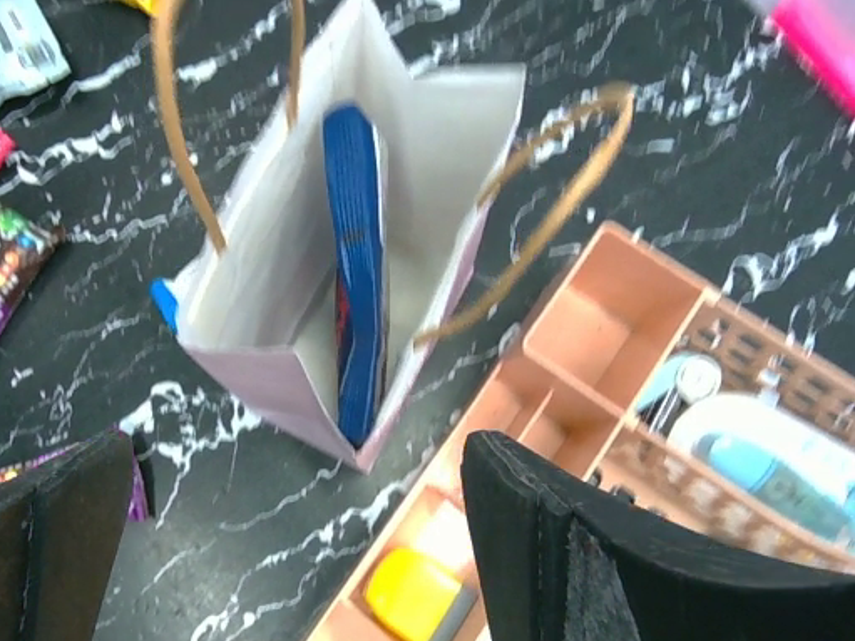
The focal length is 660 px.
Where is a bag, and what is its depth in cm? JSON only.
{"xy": [250, 310], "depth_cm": 29.1}
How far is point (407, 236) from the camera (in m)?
0.39
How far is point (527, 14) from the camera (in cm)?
46.8
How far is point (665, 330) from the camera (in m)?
0.36
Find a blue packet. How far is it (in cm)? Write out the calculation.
Pixel: (353, 159)
Edge pixels: (350, 104), (368, 433)
Span in pixels = √((368 − 350)² + (433 − 104)²) = 329 px
Real span ≈ 13.2 cm
Distance from the camera = focal length × real span / span in pixels = 660 × 13.2 / 329 = 26.5 cm
